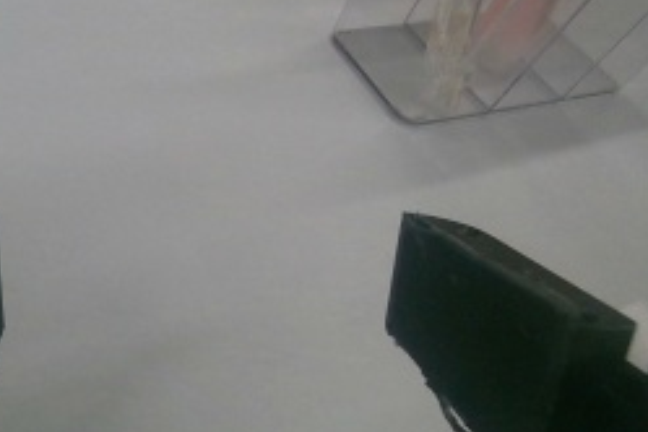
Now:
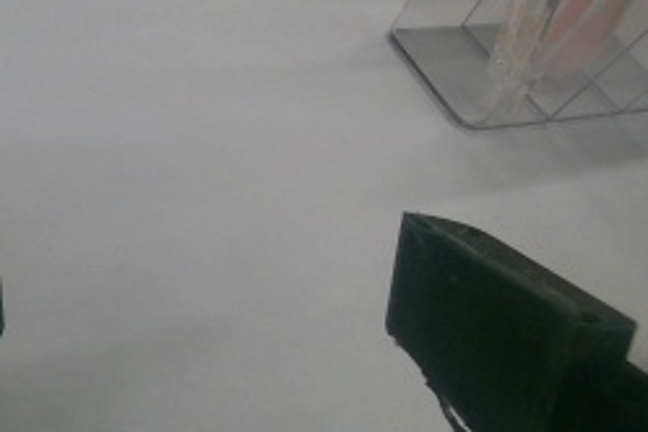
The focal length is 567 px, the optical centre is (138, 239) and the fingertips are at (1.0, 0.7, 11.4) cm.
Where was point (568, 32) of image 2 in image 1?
[491, 26]
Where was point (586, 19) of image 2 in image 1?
[507, 13]
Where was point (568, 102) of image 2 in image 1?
[506, 92]
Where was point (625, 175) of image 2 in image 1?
[569, 160]
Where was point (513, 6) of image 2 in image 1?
[440, 5]
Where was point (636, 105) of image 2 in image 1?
[576, 91]
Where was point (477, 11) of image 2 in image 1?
[417, 9]
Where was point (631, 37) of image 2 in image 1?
[562, 20]
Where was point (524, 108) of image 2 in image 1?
[464, 100]
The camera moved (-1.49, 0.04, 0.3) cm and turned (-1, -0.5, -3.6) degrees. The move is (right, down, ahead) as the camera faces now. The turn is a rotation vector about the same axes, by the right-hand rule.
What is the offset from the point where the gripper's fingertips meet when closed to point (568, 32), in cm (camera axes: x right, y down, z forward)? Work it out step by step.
Same point in image 1: (491, 26)
Lens distortion: small
Without the rotation = (491, 26) rotated by (1, 0.5, 3.6) degrees = (513, 36)
Shift in x = 513 - 568 = -55 px
Pixels from centre = 513 - 138 = 375 px
Depth = (focal length · move right - pixels from centre · move ahead) / shift = (567 · (-1.49) - 375 · 0.3) / (-55) = (-844.83 - 112.5) / (-55) = -957.33 / (-55) = 17.4 cm
Right of the camera ≈ 13.4 cm
Down from the camera ≈ -6.4 cm
Offset = (right, down, depth) - fingertips = (13.4, -6.4, 17.4) - (1.0, 0.7, 11.4) = (12.4, -7.1, 6.0) cm
Between the fingers? no
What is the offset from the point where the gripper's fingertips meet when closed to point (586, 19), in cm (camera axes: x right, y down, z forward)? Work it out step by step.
Same point in image 1: (507, 13)
Lens distortion: small
Without the rotation = (507, 13) rotated by (1, 0.5, 3.6) degrees = (531, 24)
Shift in x = 531 - 586 = -55 px
Pixels from centre = 531 - 138 = 393 px
Depth = (focal length · move right - pixels from centre · move ahead) / shift = (567 · (-1.49) - 393 · 0.3) / (-55) = (-844.83 - 117.9) / (-55) = -962.73 / (-55) = 17.5 cm
Right of the camera ≈ 14.0 cm
Down from the camera ≈ -6.9 cm
Offset = (right, down, depth) - fingertips = (14.0, -6.9, 17.5) - (1.0, 0.7, 11.4) = (13.0, -7.6, 6.1) cm
Between the fingers? no
